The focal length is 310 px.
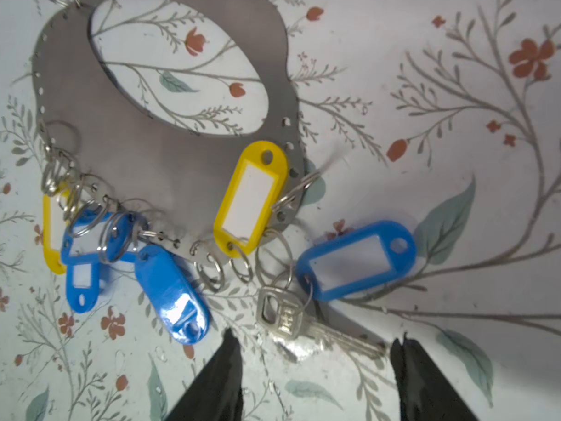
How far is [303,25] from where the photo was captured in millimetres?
120

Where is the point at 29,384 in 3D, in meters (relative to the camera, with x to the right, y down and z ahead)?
(-0.146, 0.095, 0.216)

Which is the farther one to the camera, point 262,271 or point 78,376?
point 78,376

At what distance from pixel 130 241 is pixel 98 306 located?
0.05 metres

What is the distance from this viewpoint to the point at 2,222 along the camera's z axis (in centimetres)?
21.6

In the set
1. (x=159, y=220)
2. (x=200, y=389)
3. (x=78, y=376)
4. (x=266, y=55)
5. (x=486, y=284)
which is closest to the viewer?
(x=200, y=389)

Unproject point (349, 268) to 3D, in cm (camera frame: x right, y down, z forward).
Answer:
(2.8, 2.1, 12.1)

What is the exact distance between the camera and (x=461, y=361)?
10.8 cm

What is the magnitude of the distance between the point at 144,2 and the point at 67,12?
5.4 cm

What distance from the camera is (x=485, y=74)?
0.09 meters

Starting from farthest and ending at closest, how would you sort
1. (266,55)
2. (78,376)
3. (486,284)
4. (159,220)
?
(78,376)
(159,220)
(266,55)
(486,284)

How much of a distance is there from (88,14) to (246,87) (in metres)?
0.10

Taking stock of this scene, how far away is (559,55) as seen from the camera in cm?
8.4

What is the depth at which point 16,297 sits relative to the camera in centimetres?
21.5

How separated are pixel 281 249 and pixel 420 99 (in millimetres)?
79

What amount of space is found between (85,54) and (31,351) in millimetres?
166

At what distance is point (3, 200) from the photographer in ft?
0.70

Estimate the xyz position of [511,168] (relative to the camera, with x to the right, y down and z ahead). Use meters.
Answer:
(0.078, -0.013, 0.094)

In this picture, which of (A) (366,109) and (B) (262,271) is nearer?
(A) (366,109)

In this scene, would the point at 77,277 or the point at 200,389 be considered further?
the point at 77,277

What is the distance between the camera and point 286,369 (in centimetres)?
14.0

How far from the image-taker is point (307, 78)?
122mm

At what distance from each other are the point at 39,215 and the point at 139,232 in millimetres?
79
